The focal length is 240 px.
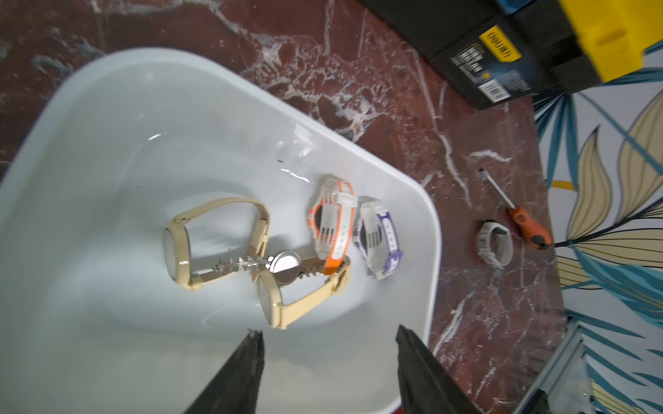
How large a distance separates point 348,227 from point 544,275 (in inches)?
19.34

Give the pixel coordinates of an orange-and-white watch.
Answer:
(332,219)

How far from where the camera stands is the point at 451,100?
33.8 centimetres

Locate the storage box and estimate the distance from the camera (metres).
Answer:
(111,170), 0.138 metres

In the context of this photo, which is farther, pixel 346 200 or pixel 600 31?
pixel 600 31

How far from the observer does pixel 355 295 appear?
0.235 m

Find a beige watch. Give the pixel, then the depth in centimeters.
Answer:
(274,304), 15.3 centimeters

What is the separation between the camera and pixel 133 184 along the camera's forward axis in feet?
0.490

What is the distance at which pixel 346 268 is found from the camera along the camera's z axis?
7.77 inches

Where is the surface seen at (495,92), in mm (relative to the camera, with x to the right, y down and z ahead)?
(220, -144, 320)

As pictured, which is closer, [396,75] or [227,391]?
[227,391]

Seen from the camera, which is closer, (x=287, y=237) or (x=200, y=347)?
(x=200, y=347)

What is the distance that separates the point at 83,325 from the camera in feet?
0.415

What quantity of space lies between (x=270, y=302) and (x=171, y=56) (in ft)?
0.449

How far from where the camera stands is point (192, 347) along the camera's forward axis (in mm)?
155

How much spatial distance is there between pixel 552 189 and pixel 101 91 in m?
0.715

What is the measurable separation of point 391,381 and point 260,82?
246mm

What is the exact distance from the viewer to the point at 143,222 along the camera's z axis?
0.152 metres

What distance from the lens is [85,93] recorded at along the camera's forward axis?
0.323 feet

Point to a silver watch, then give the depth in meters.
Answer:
(283, 268), 0.183 meters

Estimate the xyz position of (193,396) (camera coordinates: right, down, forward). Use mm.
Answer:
(-71, 91, 123)

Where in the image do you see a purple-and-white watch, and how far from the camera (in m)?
(378, 240), 0.216 m
